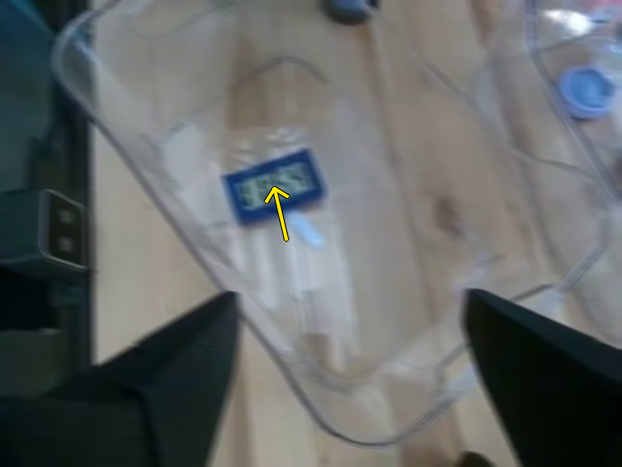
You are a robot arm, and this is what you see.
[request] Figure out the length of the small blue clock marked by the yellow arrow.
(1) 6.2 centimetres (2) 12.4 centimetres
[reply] 1
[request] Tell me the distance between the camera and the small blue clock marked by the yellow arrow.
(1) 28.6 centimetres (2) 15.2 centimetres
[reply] 1
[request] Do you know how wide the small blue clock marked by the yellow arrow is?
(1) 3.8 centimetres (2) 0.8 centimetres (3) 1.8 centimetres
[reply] 1
